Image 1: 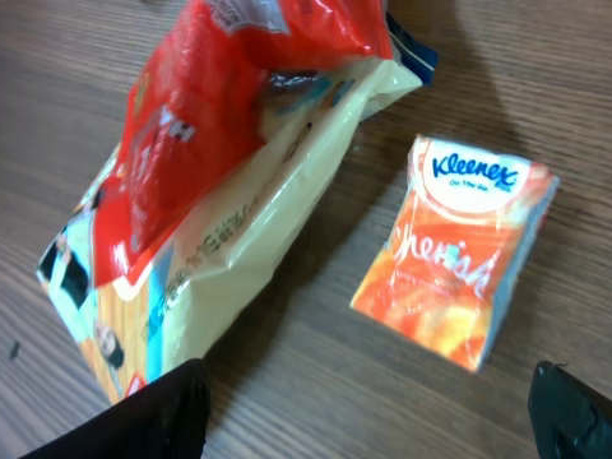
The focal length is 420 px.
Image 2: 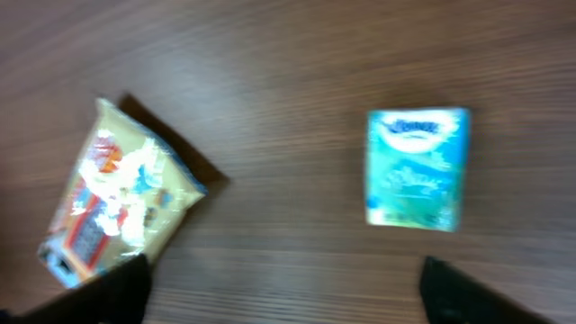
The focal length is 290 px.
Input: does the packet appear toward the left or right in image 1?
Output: right
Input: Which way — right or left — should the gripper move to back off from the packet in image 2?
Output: right
